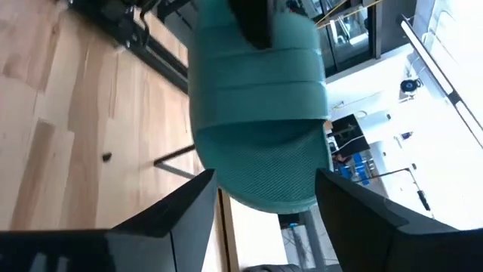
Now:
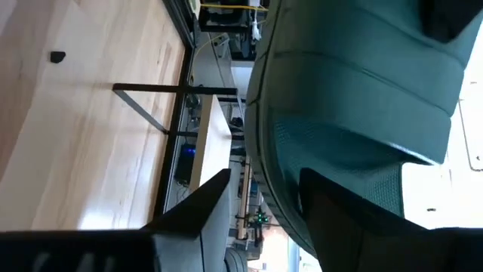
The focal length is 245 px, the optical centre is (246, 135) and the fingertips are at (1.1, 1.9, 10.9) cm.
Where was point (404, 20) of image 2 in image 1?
[241, 48]
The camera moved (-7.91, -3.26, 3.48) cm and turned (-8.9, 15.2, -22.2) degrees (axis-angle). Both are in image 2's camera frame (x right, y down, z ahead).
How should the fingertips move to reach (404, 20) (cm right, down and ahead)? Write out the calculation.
Same point in image 1: (241, 48)
Lens distortion: small
Corrected for the turn = (241, 48) rotated by (8.9, -15.2, 22.2) degrees = (218, -8)
Parallax in x = 218 − 404 = -186 px
Pixels from centre = 218 − 246 = -28 px
Depth = (focal length × move right − pixels from centre × move ahead) / parallax = (245 × (-7.91) − (-28) × 3.48) / (-186) = (-1937.95 − (-97.44)) / (-186) = -1840.51 / (-186) = 9.9 cm
Right of the camera = (x − centre x) × depth / focal length = (404 − 246) × 9.9 / 245 = 6.4 cm
Down from the camera = (y − centre y) × depth / focal length = (20 − 135) × 9.9 / 245 = -4.6 cm
From the fingertips = (right, down, depth) − fingertips = (6.4, -4.6, 9.9) − (1.1, 1.9, 10.9) = (5.3, -6.5, -1.0) cm
If I closed now, would that point be between the fingertips? no
